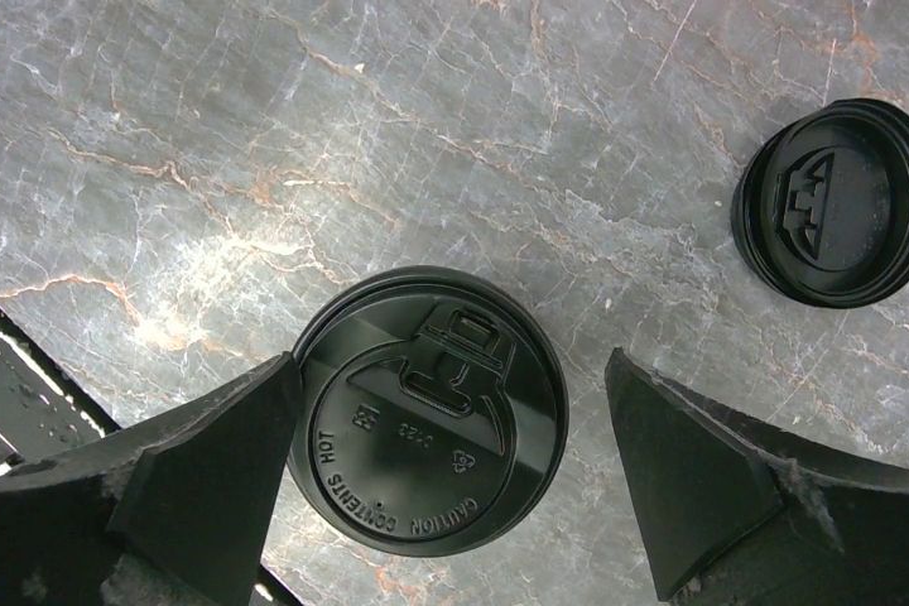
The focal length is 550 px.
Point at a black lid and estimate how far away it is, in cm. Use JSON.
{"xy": [428, 447], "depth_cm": 15.5}
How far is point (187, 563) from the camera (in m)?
0.09
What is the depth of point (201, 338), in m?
0.27
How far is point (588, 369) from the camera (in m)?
0.28
